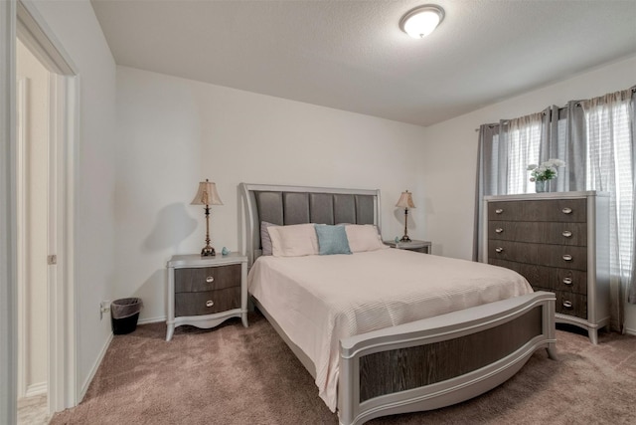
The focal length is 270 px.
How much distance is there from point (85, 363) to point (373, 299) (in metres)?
1.89

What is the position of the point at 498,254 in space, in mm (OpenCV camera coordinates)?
(2054, 475, 3072)

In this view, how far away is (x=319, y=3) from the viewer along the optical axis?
189cm

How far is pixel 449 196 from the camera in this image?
427cm

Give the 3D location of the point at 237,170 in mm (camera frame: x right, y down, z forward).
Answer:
(-964, -497, 3213)

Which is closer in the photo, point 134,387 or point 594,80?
point 134,387

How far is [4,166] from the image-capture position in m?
0.92

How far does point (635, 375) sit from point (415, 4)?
9.81ft

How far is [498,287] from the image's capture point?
189 centimetres

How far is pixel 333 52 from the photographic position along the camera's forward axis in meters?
2.46

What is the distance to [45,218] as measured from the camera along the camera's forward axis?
171 cm

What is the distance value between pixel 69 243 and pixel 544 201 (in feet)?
12.8

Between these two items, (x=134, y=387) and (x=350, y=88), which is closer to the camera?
(x=134, y=387)

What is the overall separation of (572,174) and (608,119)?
1.86ft

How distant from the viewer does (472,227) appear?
3934 mm

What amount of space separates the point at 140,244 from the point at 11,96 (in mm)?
2093

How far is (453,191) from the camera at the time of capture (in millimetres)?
4207

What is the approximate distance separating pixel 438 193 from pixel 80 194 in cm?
444

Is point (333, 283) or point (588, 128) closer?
point (333, 283)

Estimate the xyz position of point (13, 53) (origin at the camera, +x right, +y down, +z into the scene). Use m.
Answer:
(-1.08, -0.57, 0.96)

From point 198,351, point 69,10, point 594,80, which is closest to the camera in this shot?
point 69,10

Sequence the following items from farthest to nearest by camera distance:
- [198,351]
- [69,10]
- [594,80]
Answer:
[594,80]
[198,351]
[69,10]

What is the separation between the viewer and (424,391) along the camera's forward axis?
1.40m
